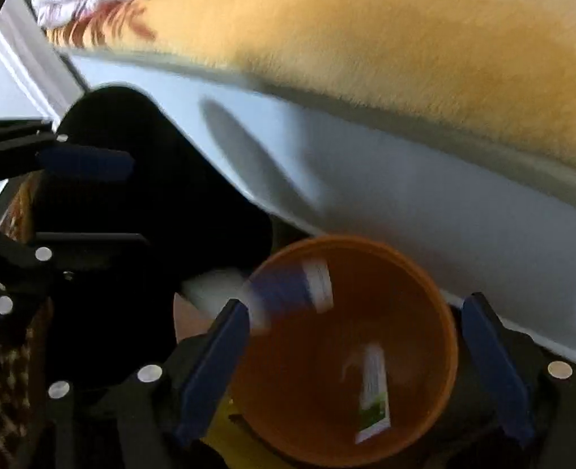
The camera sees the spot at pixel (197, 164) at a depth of 15.7 inches.
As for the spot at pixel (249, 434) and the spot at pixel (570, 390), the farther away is the spot at pixel (249, 434).
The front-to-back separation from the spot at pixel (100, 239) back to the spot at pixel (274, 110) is 8.1 inches.
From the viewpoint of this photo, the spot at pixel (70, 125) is 10.7 inches away.
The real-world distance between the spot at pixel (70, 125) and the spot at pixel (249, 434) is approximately 15.0 inches.
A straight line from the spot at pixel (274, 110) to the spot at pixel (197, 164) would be 4.7 inches long.
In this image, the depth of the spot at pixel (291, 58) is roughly 8.1 inches.
